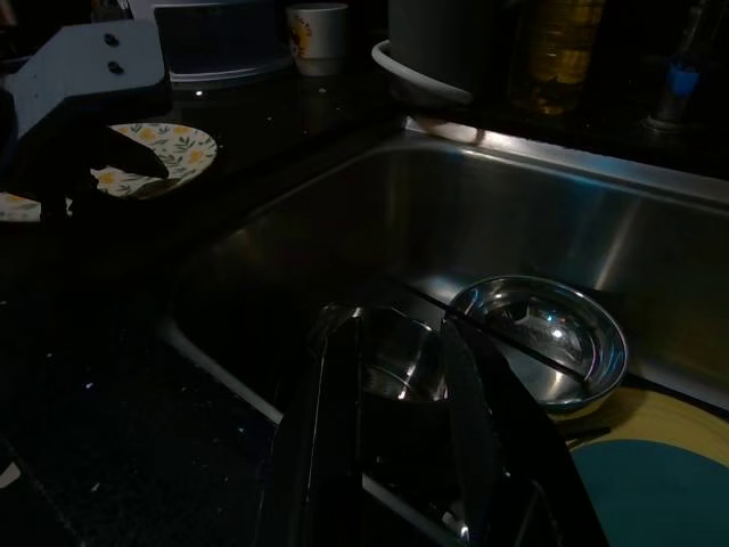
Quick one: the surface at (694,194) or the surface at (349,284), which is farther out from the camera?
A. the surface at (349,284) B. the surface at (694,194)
A.
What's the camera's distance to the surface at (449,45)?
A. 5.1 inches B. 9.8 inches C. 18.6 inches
C.
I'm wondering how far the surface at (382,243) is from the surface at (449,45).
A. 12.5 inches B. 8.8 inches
B.
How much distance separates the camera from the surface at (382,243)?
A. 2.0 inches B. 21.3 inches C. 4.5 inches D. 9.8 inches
B.
